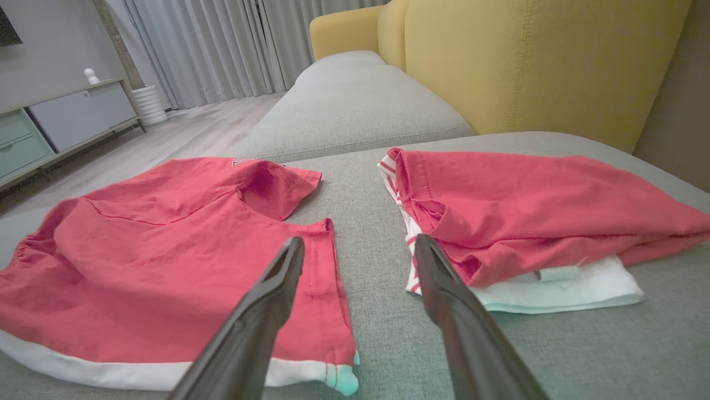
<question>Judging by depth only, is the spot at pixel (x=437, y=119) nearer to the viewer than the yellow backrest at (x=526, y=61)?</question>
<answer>no</answer>
